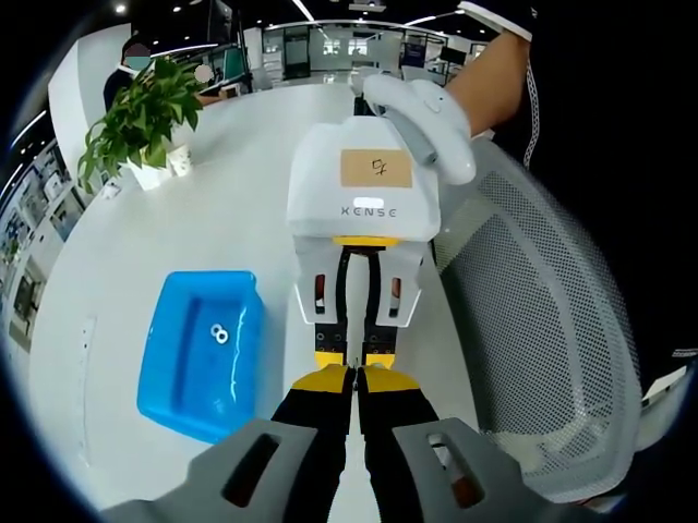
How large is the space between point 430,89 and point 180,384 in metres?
0.321

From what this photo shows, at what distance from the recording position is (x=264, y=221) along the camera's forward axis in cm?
33.3

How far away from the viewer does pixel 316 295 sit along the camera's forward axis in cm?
15.0

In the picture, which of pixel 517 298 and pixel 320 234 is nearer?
pixel 320 234

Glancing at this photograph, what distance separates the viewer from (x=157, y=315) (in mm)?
175

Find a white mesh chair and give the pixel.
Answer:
(534, 326)

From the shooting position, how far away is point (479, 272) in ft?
0.884

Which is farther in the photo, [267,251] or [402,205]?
[267,251]

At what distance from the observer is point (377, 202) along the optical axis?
0.251 ft

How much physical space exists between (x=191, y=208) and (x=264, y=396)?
1.207 ft

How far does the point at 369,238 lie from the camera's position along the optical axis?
0.283 feet

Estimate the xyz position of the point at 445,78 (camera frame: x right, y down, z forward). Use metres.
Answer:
(1.930, -3.817, 3.343)

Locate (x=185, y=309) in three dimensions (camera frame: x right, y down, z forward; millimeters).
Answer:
(-205, 58, 225)

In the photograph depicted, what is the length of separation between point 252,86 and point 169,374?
71.90 inches

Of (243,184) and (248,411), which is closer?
(248,411)

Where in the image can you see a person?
(132, 60)

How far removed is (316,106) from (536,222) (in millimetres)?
891

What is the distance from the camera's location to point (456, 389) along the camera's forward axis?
194mm

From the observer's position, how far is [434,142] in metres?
0.078
